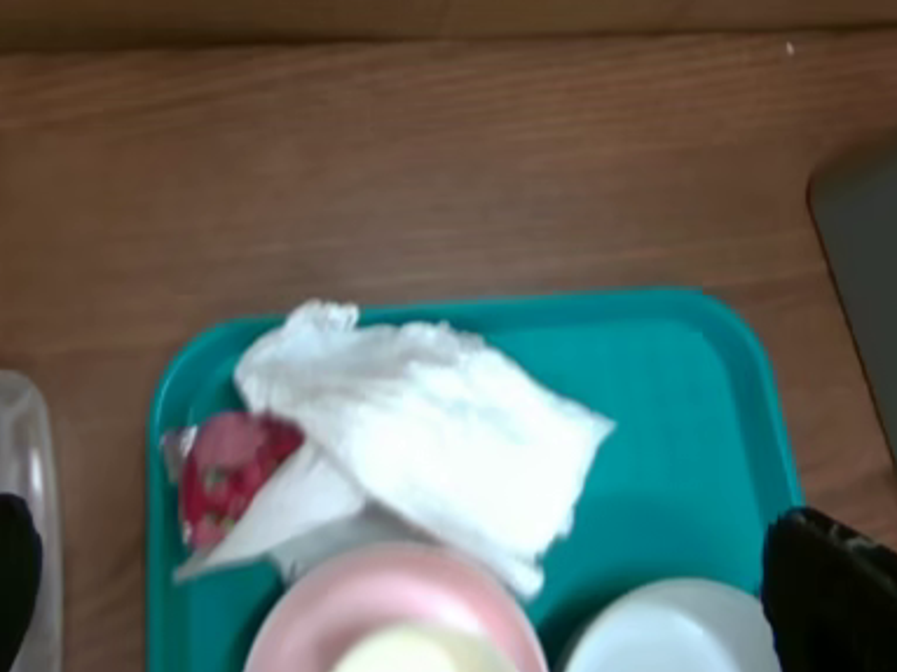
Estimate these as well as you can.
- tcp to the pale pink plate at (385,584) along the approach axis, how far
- Estimated 0.144 m.
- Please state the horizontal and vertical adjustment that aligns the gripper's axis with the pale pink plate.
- Just 0.008 m to the left and 0.171 m down.
